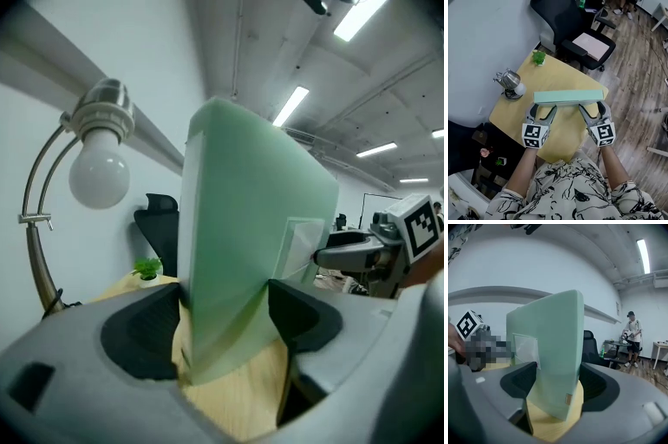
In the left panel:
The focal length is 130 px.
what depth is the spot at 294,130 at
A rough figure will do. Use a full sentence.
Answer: The distance between the lens and the spot at 294,130 is 254 cm.
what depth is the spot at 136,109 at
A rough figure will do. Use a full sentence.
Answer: The distance between the lens and the spot at 136,109 is 50 cm.
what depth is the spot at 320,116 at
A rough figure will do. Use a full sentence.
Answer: The distance between the lens and the spot at 320,116 is 204 cm.
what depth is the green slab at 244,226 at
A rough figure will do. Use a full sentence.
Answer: The distance between the lens and the green slab at 244,226 is 7 cm.
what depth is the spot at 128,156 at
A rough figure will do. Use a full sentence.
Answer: The distance between the lens and the spot at 128,156 is 71 cm.
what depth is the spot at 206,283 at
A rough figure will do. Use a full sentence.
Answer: The distance between the lens and the spot at 206,283 is 7 cm.
